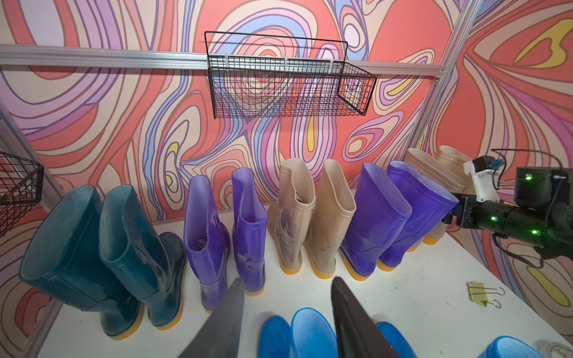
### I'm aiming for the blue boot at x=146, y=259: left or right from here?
left

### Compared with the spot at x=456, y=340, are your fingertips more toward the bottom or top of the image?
top

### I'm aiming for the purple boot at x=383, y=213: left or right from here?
right

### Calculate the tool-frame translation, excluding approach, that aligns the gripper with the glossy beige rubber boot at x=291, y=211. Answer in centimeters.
right 0.8 centimeters and down 16.0 centimeters

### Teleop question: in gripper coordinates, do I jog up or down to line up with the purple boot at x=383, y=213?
down

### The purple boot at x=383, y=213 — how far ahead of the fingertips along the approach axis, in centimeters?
27.3 centimeters

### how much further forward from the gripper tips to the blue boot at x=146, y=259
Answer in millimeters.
177 millimeters

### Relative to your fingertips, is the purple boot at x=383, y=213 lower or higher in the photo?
higher

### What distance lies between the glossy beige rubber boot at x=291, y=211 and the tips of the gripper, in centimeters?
31.8 centimeters

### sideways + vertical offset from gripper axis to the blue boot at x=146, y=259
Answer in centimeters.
left 23.6 centimeters and down 17.8 centimeters

